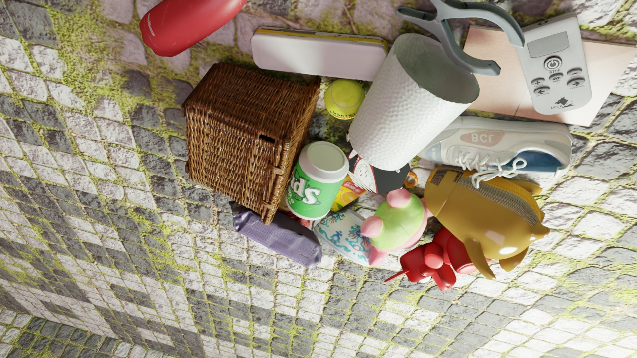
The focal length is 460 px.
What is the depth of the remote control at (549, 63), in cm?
61.5
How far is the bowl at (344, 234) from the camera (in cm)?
96.6
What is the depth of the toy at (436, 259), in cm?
96.3
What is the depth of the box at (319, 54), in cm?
69.1
